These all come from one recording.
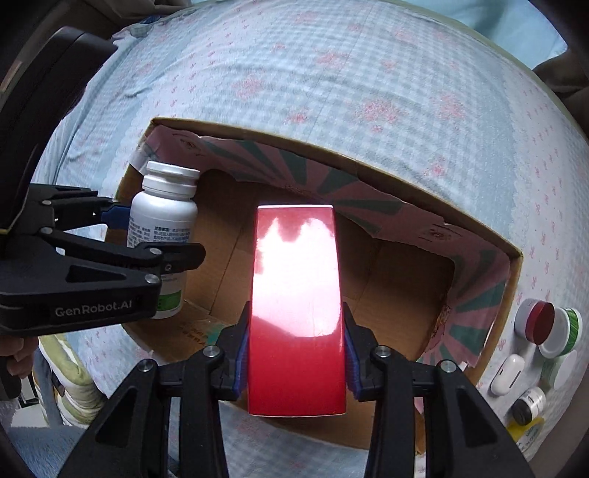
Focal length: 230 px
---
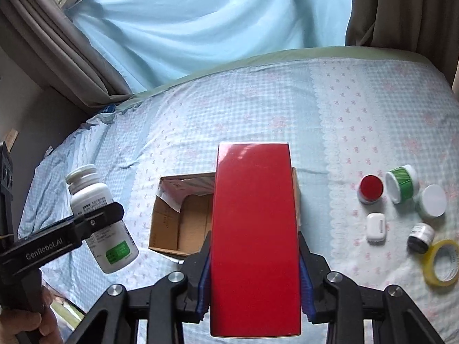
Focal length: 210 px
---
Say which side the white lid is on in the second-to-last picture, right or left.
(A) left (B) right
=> A
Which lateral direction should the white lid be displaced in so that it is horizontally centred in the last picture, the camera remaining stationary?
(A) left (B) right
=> A
